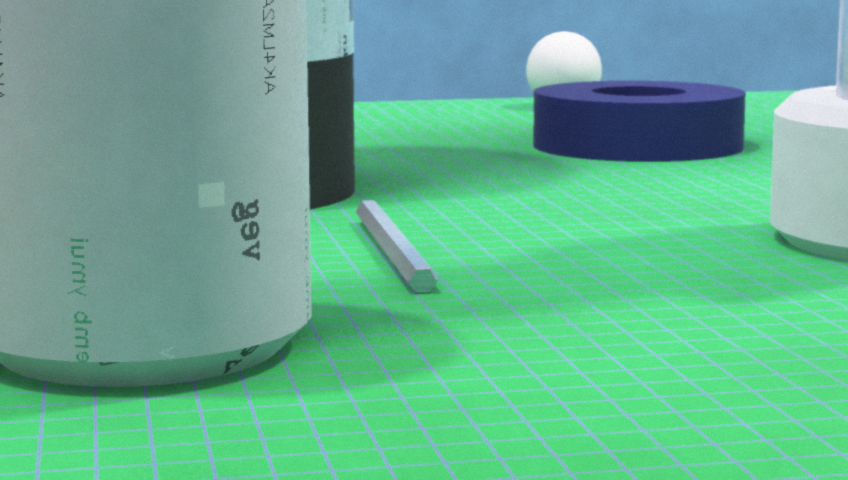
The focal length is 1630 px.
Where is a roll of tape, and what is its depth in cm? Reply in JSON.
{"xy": [639, 120], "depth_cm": 52.1}
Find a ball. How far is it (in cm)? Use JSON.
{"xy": [563, 61], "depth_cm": 65.2}
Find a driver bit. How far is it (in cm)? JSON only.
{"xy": [397, 248], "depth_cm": 36.2}
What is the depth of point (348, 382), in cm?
27.8
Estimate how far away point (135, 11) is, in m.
0.258
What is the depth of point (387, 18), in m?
1.011
